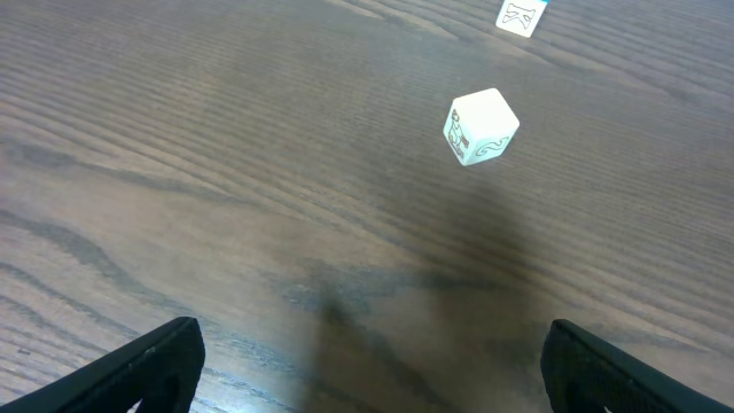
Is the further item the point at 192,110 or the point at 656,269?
the point at 192,110

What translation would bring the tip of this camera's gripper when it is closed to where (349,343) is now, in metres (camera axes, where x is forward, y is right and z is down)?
(0.086, -0.009, 0.033)

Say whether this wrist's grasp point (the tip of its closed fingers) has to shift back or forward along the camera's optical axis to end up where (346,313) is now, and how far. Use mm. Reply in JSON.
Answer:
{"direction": "forward", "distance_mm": 92}

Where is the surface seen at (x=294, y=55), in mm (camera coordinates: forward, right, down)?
(264, -54, -108)

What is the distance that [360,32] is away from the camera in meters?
0.278

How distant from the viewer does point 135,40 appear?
26.3 centimetres

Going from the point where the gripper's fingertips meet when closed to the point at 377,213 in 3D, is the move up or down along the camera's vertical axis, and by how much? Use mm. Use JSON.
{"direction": "up", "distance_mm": 30}

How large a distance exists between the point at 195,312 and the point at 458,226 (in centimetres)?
14.6

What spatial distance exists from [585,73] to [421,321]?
0.223 metres

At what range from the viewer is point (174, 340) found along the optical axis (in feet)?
0.274

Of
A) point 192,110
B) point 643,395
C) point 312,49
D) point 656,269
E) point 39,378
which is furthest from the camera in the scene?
point 312,49

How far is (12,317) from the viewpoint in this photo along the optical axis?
17.8 cm

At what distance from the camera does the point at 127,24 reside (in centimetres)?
26.9

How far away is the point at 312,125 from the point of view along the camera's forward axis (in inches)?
9.36

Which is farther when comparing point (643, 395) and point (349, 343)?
point (349, 343)

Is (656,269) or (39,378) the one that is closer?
(39,378)

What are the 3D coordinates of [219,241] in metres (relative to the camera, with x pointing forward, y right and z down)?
(0.201, -0.081, 0.018)

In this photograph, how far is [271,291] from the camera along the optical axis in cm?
19.0

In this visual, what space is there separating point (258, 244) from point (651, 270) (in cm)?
21.9

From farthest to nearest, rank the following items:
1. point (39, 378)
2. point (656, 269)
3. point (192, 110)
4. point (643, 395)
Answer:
point (192, 110) > point (656, 269) > point (39, 378) > point (643, 395)

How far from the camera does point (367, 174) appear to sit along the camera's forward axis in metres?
0.224

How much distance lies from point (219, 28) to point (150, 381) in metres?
0.267

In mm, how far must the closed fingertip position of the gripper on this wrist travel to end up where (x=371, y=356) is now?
92

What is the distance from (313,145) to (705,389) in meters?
0.242

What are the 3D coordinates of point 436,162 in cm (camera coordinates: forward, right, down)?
(23.0, 4.1, -2.8)

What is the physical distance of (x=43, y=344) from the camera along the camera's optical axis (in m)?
0.174

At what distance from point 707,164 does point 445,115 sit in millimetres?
175
